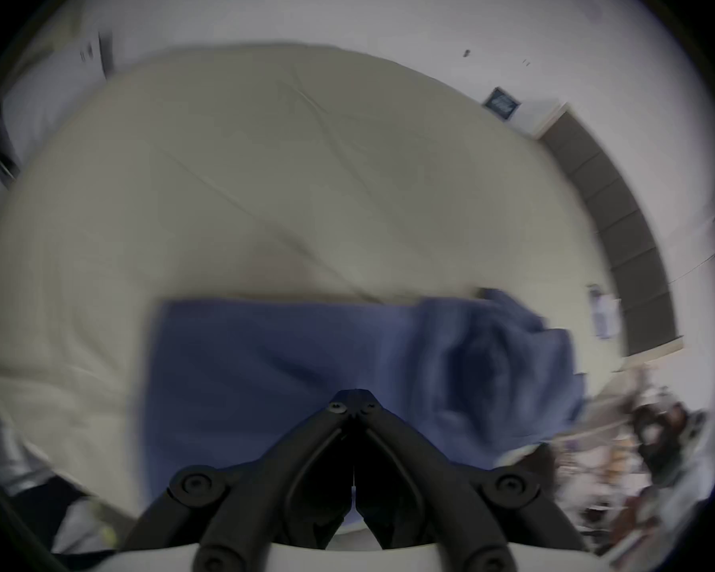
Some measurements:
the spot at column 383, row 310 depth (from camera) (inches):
6.2
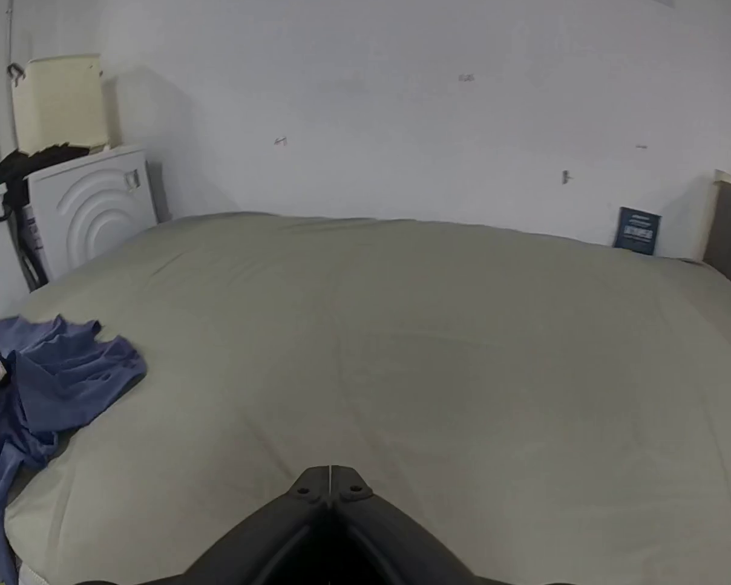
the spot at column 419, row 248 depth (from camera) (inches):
31.6
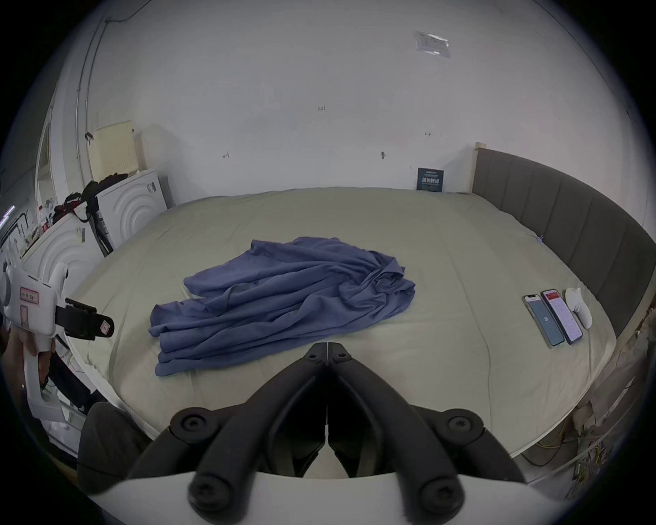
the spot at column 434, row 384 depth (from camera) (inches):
7.9
